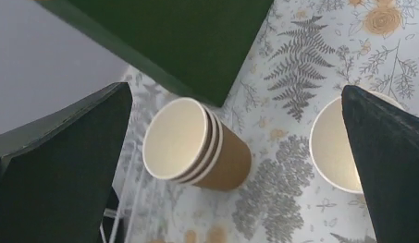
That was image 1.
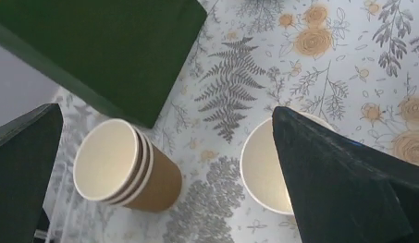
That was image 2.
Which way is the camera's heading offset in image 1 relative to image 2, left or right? left
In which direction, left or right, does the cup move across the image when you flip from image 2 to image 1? right
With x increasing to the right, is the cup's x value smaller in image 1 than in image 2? no
